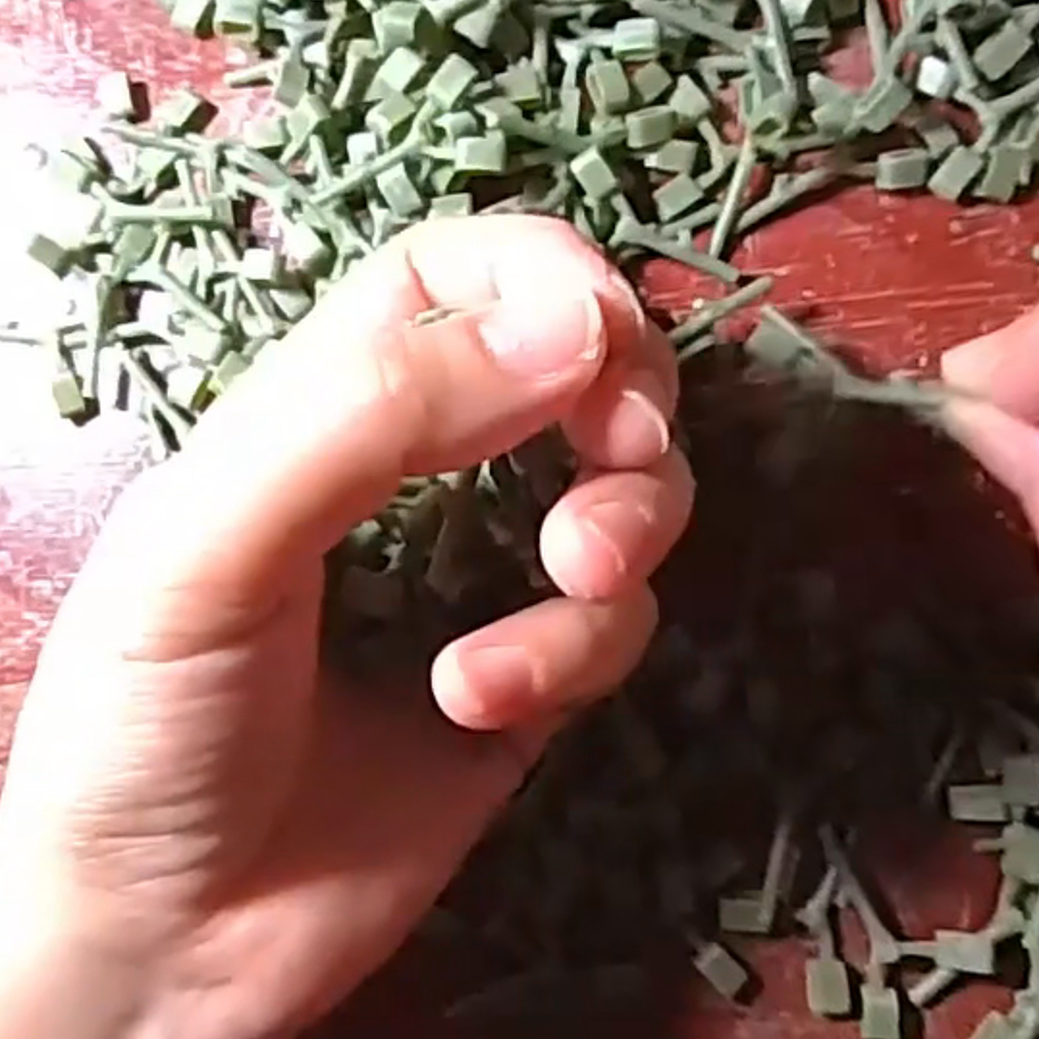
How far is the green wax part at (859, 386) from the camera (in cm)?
19.2
